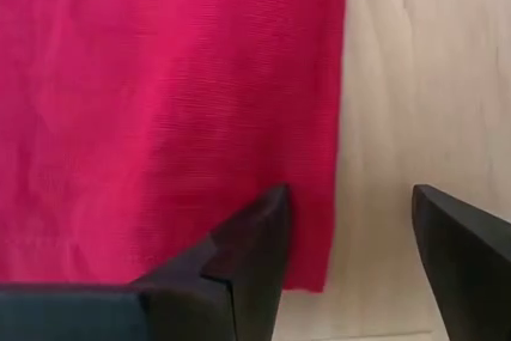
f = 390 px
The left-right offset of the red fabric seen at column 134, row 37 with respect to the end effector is 2.5 inches to the left.
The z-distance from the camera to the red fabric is 4.5 inches.
